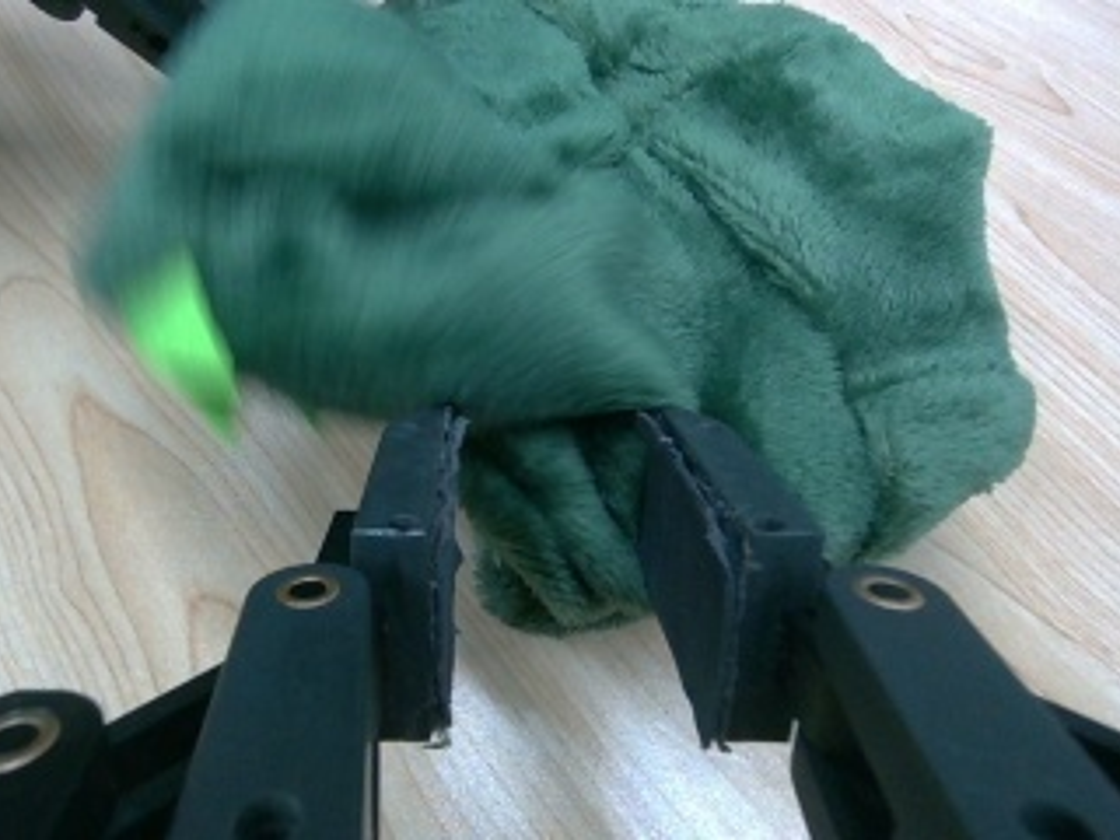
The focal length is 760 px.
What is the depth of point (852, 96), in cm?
13.6
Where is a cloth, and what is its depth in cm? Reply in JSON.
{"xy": [544, 215], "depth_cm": 10.5}
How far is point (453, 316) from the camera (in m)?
0.10
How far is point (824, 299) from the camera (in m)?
0.13
